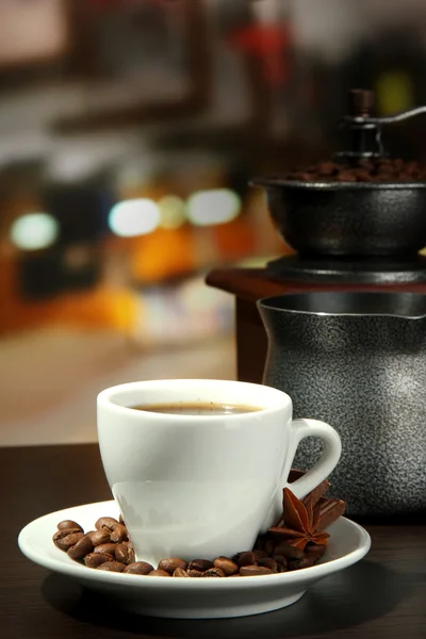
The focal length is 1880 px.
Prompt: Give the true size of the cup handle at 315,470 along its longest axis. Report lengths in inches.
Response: approx. 2.1in

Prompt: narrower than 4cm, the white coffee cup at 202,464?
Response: no

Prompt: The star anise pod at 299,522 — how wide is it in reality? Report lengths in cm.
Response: approx. 2.6cm

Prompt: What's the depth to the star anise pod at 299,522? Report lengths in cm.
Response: approx. 78.0cm

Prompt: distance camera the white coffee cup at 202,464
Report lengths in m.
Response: approx. 0.748m

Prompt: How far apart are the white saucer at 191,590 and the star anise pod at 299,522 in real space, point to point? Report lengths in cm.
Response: approx. 7.0cm

